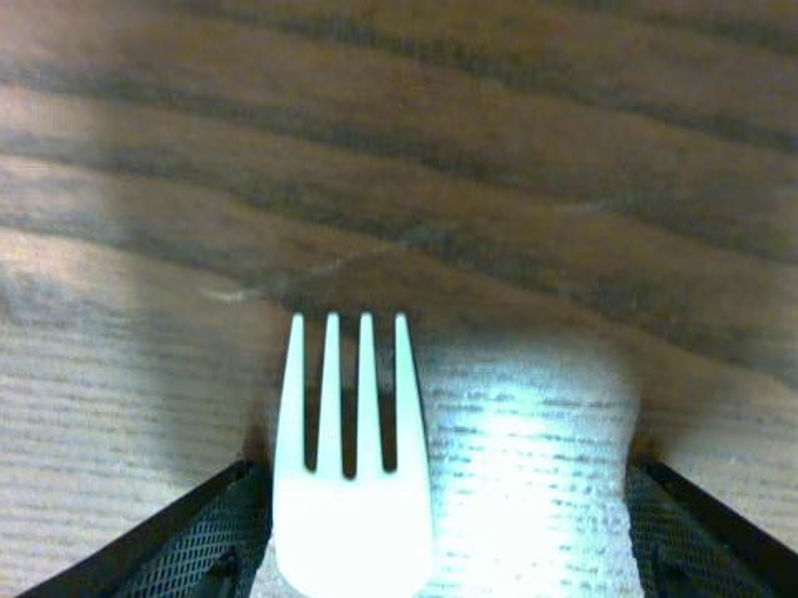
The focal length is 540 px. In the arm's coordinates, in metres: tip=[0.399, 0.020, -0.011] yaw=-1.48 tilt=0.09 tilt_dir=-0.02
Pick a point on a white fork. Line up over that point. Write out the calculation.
White fork: pixel (351, 524)
Spot straight below the gripper: (437, 491)
Offset right in the image ≈ -0.014 m
Offset up in the image ≈ 0.002 m
Image right, in the arm's axes = (cos(yaw), sin(yaw)) = (cos(-1.48), sin(-1.48)) = (0.091, -0.996)
Image up, in the arm's axes = (-sin(yaw), cos(yaw)) = (0.996, 0.091)
Move = offset right × image right + offset up × image up = -0.014 × (0.091, -0.996) + 0.002 × (0.996, 0.091) = (0.001, 0.014) m
Goal = tip + move = (0.399, 0.020) + (0.001, 0.014) = (0.400, 0.034) m
Distance to move = √(0.001² + 0.014²) = 0.014 m
Already lined up (within 0.02 m)? 0.014 < 0.02, so yes
